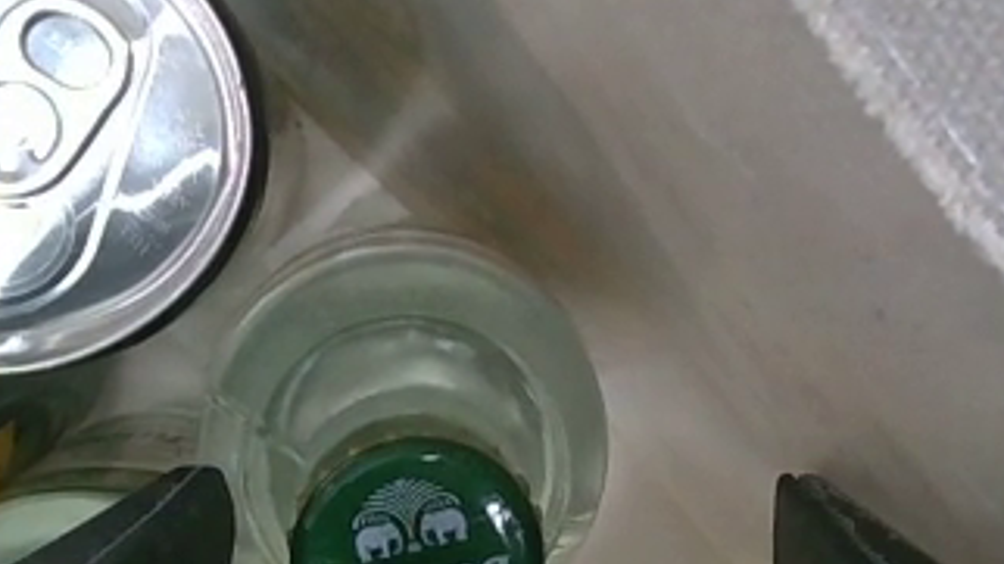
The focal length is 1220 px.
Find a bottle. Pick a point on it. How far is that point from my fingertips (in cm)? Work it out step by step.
Where the fingertips would meet: pixel (498, 494), depth ≈ 14.8 cm
Bottle: pixel (410, 415), depth ≈ 13.8 cm
Ahead = object depth − fingertip depth = 13.8 − 14.8 = -1.0 cm
Right of the fingertips ≈ -0.9 cm
Down from the fingertips ≈ -1.1 cm
Total distance = √(ahead² + right² + down²) = √((-1.0)² + (-0.9)² + (-1.1)²) = 1.7 cm
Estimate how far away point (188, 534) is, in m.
0.13
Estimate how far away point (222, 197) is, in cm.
14.3
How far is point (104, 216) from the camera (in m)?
0.14
